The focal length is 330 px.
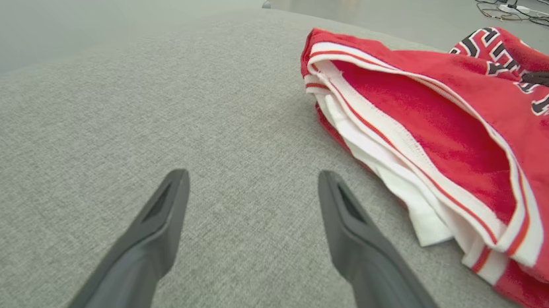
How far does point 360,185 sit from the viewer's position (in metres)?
0.19

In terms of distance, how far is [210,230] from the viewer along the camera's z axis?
0.14 meters

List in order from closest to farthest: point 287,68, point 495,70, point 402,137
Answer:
point 402,137 → point 495,70 → point 287,68

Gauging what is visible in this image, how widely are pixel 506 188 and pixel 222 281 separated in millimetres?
159

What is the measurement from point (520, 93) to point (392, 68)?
103 mm

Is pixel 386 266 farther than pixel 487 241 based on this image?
No

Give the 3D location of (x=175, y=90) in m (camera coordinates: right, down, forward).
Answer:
(-0.077, -0.049, 0.244)

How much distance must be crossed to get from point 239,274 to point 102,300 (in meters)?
0.07

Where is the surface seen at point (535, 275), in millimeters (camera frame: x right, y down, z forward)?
(110, 52, 141)

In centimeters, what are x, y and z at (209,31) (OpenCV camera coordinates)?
(-8.0, -15.2, 39.7)

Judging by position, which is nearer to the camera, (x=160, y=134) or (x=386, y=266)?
(x=386, y=266)

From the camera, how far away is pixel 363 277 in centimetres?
7.7

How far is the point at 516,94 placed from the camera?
23.7cm

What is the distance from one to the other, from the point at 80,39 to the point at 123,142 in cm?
53.4

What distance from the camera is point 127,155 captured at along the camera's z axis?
0.17 metres

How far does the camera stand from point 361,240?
0.08m

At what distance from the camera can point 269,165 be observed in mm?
187

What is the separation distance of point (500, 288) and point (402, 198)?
5.7cm

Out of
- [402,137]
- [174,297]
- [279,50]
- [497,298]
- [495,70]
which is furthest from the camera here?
[279,50]

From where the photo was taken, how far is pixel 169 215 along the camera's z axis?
3.21 inches

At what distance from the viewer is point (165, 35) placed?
0.36 m

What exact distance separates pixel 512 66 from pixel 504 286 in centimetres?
19.5

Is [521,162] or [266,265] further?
[521,162]
